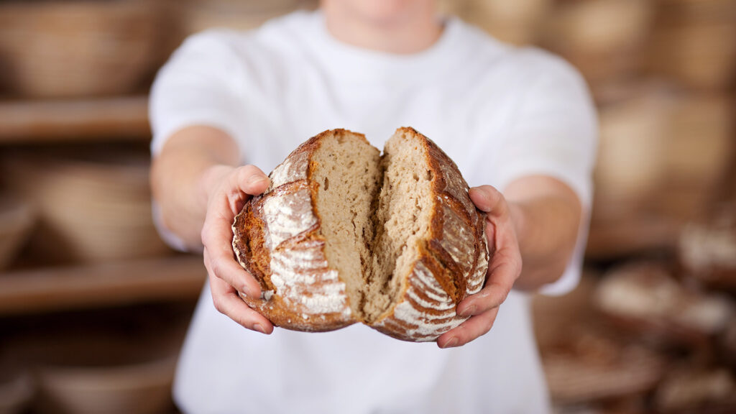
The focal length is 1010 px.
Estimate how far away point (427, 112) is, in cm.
105.7
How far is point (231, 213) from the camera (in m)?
0.83
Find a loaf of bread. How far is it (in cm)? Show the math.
Position in the image: (363, 238)
Edge pixels: (235, 236), (484, 238)
Size in pixels = sqrt((484 - 235)^2 + (238 - 236)^2) = 249 px
Real size ≈ 20.0 cm
Depth = focal length * real size / size in pixels = 1010 * 20.0 / 249 = 81.1 cm
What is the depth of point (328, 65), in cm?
111.1
